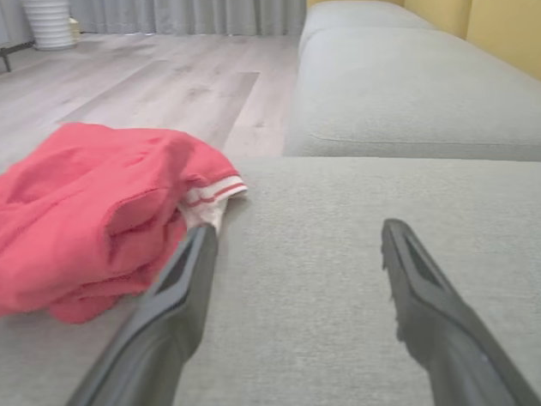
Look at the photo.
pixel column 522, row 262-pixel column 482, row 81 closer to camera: pixel column 522, row 262
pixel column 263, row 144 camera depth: 151.2 cm
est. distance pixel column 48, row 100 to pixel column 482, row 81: 194.7 cm
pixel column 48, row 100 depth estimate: 204.1 cm
